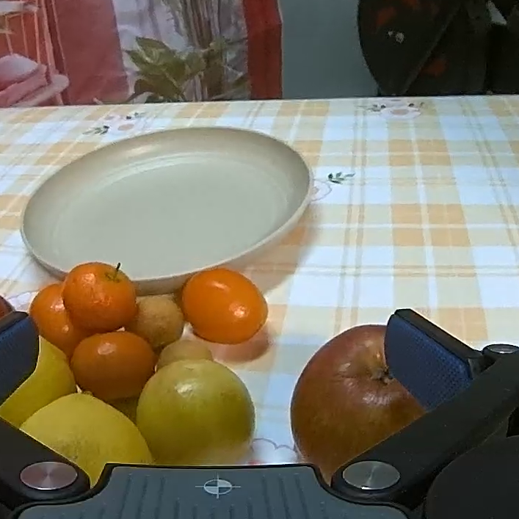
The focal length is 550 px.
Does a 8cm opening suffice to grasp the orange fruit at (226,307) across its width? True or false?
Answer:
True.
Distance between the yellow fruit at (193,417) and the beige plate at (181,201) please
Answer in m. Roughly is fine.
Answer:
0.22m.
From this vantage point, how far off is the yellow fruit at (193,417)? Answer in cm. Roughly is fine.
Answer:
18cm.
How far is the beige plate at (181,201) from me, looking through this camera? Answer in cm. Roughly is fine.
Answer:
39cm.
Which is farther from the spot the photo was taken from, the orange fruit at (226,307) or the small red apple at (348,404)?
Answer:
The orange fruit.
